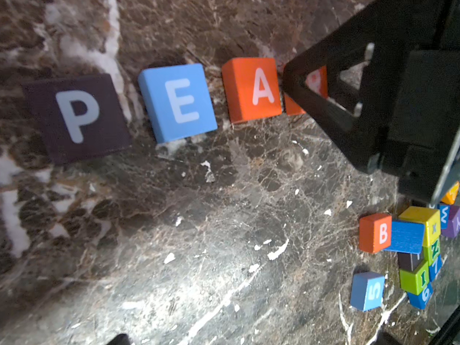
In camera coordinates, the orange block at (251, 85) has a depth of 5.5 in.
The orange block at (251, 85) is roughly 1.3 in across.
